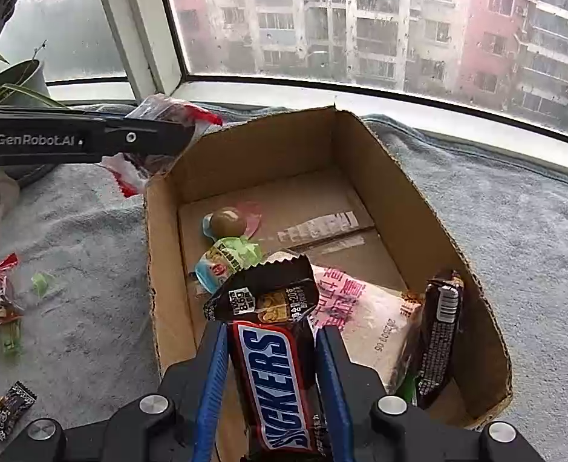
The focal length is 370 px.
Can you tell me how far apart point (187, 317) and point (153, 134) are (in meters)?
0.124

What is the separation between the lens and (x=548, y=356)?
0.674ft

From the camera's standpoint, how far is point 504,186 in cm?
31.1

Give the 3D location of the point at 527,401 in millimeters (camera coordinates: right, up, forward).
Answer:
(162, -111, 189)

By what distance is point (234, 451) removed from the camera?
0.619 feet

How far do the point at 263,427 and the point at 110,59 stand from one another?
1.714 ft

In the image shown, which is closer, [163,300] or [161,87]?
[163,300]

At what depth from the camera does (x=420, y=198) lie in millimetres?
226

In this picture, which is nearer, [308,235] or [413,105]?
[308,235]

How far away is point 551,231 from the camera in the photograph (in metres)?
0.272

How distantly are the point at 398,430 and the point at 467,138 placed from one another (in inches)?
13.52

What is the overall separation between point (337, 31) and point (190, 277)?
0.279 meters

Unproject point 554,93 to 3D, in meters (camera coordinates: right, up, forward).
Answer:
(0.282, 0.144, 0.293)

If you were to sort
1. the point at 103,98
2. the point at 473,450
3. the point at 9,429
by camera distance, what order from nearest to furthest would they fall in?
the point at 473,450 → the point at 9,429 → the point at 103,98

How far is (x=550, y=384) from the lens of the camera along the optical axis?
0.633ft

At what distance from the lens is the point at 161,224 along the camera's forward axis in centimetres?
25.8

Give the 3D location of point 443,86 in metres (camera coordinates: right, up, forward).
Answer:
(0.167, 0.151, 0.345)

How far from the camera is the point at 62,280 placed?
28.3 cm

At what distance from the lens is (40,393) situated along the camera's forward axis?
21.7 cm

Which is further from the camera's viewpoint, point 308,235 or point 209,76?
point 209,76

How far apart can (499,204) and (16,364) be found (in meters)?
0.438

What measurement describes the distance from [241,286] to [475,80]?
1.119ft

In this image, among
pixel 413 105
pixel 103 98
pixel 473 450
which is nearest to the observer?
pixel 473 450
